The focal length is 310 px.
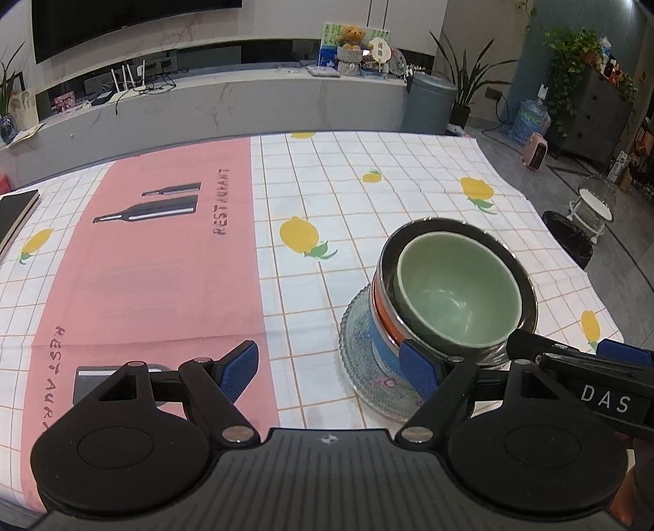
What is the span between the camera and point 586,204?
114.2 cm

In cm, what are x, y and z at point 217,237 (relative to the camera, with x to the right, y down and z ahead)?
(-13.8, -4.7, 36.0)

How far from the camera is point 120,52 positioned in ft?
3.25

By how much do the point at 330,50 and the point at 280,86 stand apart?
1.321 feet

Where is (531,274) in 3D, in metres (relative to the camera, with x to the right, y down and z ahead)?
(0.297, -0.001, 0.379)

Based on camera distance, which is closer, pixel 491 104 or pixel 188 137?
pixel 188 137

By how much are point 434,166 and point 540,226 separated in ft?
0.79

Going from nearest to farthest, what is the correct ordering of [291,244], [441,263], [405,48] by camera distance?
[441,263] → [291,244] → [405,48]

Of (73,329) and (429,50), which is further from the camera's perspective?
(429,50)

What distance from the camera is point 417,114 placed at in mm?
1363

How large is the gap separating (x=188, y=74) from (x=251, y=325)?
65.19 inches

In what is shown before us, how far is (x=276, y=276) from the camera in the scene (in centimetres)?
33.1

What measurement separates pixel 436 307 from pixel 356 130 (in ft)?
5.04

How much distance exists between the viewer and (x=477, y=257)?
22.6 centimetres

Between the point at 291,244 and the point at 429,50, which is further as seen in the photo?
the point at 429,50

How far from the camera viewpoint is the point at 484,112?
72.70 inches

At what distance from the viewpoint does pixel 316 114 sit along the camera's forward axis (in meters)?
1.42

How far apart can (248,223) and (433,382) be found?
0.33m

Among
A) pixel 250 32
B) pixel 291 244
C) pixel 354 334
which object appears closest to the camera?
pixel 354 334

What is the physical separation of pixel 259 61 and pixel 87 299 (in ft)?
5.29

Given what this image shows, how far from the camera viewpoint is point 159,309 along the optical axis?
0.933 feet

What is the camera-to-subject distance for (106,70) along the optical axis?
102.6 cm

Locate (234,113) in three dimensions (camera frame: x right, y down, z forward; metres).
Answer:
(-0.461, -0.789, 1.299)
